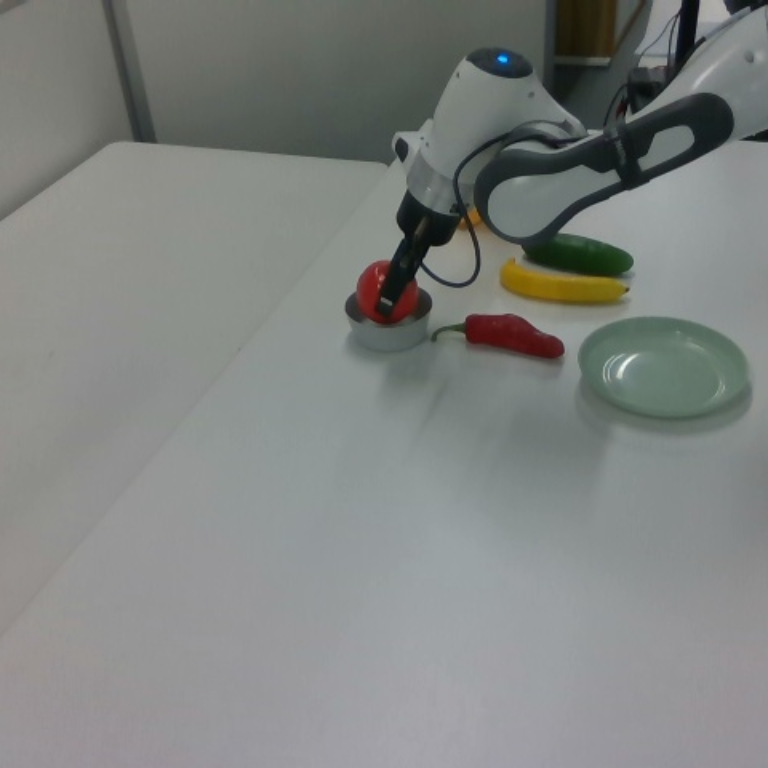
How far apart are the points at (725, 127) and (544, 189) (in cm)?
17.5
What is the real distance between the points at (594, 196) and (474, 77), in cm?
18.1
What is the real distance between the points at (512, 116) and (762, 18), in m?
0.26
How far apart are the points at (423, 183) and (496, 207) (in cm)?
14.2
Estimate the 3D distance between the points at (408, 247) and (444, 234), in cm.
4.5
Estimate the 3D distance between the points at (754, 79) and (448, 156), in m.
0.32
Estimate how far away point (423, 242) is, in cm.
116.2
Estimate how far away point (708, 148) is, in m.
0.92
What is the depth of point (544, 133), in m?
1.02
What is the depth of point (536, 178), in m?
0.97
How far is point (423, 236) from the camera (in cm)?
115.6
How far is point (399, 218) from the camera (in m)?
1.17
